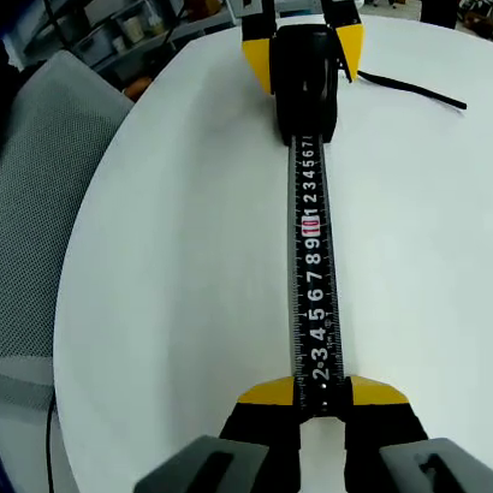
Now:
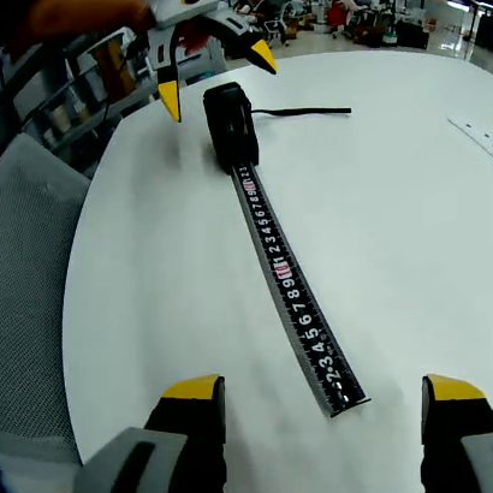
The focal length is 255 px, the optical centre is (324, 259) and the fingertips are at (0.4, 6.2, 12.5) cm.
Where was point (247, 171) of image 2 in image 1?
[311, 139]
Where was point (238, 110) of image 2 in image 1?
[321, 64]
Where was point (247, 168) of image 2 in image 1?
[312, 138]
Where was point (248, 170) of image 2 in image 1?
[313, 138]
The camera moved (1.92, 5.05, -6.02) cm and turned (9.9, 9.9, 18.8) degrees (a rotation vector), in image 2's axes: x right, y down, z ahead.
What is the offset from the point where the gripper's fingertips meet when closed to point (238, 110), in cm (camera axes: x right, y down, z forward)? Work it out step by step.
Same point in image 1: (321, 64)
Lens distortion: noticeable, but triangulation still works here
Corrected for the turn = (321, 64) rotated by (-9.9, -9.9, -18.8) degrees = (228, 137)
Disparity in y = 137 - 110 = 27 px
Pixels from centre = 137 - 259 = -122 px
Depth = (focal length · move down - pixels from centre · move ahead) / disparity = (255 · 5.05 - (-122) · (-6.02)) / 27 = (1287.75 - 734.44) / 27 = 553.31 / 27 = 20.5 cm
Right of the camera ≈ -8.4 cm
Down from the camera ≈ -14.4 cm
From the fingertips = (right, down, depth) - fingertips = (-8.4, -14.4, 20.5) - (0.4, 6.2, 12.5) = (-8.8, -20.6, 8.0) cm
Between the fingers? no
